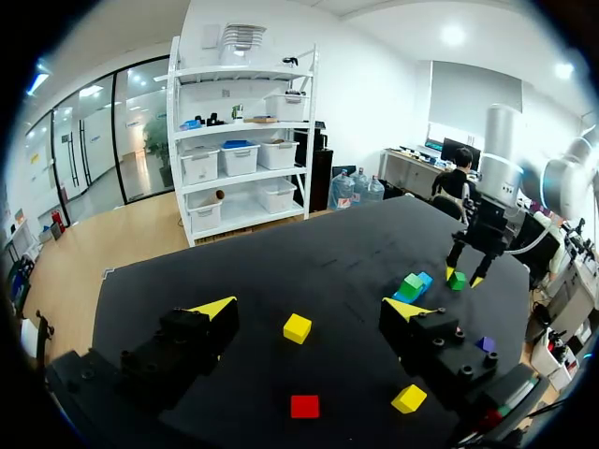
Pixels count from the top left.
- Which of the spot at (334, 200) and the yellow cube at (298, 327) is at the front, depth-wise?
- The yellow cube at (298, 327)
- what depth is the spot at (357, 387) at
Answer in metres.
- About 0.19 metres
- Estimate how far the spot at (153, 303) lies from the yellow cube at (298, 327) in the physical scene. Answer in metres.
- About 0.27 metres
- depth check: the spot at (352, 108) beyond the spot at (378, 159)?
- No
